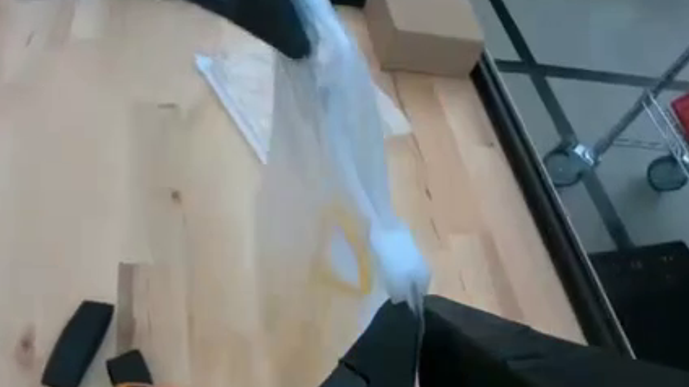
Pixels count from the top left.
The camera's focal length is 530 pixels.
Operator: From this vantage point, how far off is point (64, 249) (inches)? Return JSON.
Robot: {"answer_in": 14.3}
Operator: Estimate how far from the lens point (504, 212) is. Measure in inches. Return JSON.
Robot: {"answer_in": 19.3}
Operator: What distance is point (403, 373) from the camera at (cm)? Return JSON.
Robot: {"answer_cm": 6.8}
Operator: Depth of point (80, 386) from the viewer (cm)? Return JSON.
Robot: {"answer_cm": 31.2}
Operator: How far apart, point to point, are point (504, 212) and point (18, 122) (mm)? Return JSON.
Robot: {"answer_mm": 414}
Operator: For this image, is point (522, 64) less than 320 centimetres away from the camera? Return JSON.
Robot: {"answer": true}
